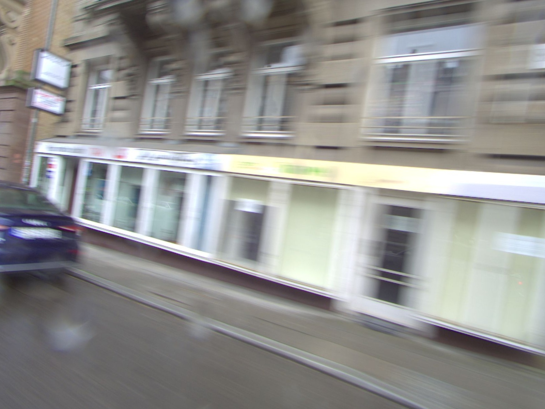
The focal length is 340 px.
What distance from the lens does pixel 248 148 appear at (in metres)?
6.60

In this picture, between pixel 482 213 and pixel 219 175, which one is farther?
pixel 219 175

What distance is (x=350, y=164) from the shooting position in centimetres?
536

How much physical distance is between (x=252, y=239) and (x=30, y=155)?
32.7ft

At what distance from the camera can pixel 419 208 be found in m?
5.11

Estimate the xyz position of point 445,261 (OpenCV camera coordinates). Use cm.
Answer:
(237, 75, 459)

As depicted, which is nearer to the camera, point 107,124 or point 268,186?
point 268,186

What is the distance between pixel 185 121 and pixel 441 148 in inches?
204

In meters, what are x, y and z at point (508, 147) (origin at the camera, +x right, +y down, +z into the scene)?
(3.05, -0.71, 4.38)

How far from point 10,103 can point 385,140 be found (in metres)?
13.0

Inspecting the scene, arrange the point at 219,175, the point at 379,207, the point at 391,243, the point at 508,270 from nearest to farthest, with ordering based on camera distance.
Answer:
the point at 508,270, the point at 379,207, the point at 219,175, the point at 391,243

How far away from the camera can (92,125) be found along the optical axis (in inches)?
398

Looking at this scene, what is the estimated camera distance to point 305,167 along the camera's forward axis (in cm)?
535

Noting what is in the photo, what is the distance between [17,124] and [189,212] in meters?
9.43

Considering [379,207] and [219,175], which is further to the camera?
[219,175]

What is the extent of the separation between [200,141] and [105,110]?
223 inches

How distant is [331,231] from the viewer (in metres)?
5.43

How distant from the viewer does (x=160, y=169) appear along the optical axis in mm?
7191

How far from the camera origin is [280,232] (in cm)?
568

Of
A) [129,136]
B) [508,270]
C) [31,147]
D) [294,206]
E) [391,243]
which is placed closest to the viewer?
[508,270]

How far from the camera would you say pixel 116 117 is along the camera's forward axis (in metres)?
8.74

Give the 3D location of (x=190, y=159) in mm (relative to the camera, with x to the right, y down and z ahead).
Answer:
(-1622, -858, 6704)

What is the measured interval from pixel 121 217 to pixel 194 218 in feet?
8.86
